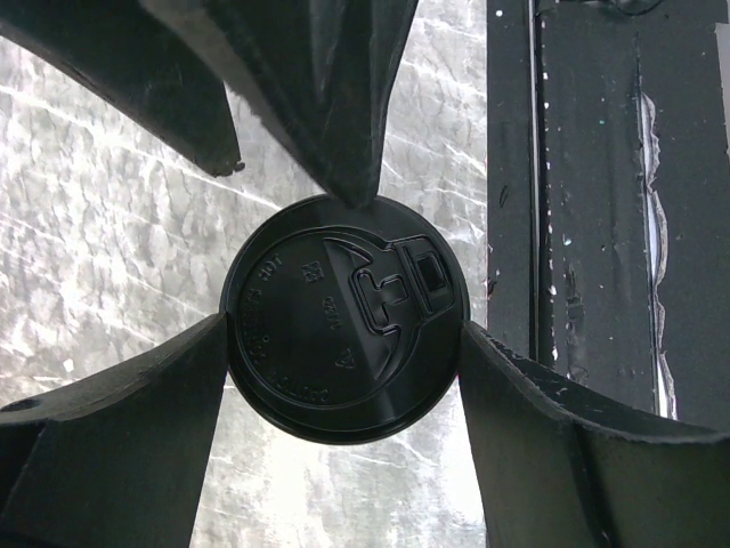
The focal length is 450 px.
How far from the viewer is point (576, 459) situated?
0.066 metres

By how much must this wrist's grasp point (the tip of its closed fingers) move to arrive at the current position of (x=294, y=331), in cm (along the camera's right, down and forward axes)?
(-1.7, 0.0, -0.3)

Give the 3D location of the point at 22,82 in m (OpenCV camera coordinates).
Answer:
(-0.229, -0.130, 0.297)

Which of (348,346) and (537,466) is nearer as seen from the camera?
(537,466)

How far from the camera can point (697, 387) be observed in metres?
0.261

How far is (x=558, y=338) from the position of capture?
270mm

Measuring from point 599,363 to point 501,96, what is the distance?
0.181 meters

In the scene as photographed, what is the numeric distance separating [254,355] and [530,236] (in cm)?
20.4

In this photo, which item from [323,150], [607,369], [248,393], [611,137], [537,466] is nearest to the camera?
[537,466]

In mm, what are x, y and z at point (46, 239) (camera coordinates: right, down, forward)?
(-203, -24, 282)

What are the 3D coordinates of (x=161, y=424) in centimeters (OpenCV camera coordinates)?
(-4.3, 3.1, 9.5)

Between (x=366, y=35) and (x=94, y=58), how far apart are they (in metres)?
0.082

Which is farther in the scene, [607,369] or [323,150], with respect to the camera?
[607,369]

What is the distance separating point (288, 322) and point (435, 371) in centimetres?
5.0

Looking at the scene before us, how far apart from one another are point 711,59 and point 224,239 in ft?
1.108

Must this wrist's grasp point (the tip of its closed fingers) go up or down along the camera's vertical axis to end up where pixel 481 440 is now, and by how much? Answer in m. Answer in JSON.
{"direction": "down", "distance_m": 0.026}

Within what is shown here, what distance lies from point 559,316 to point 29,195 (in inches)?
13.60

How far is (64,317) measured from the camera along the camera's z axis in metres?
0.275

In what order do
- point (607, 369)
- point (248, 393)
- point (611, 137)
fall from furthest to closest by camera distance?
point (611, 137) → point (607, 369) → point (248, 393)

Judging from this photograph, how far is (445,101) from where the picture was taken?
0.293 m

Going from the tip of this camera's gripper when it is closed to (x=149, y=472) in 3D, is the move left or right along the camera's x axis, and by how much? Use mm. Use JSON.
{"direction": "left", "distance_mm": 38}

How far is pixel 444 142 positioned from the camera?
0.947 ft

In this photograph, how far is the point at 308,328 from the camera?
0.482 feet

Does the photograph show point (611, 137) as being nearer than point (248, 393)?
No

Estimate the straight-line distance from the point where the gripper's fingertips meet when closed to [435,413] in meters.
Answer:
0.141

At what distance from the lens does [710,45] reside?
292 millimetres

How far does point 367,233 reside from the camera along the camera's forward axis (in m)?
0.151
